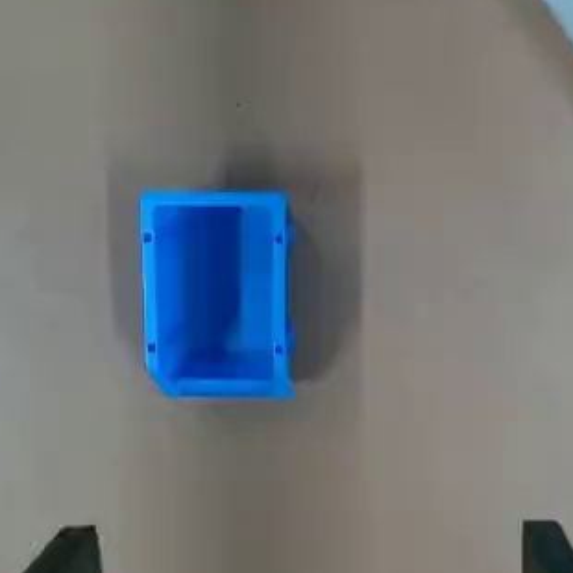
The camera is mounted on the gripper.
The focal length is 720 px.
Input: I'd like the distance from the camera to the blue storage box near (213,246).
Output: ~633 mm
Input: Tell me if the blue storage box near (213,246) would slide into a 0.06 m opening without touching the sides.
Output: no
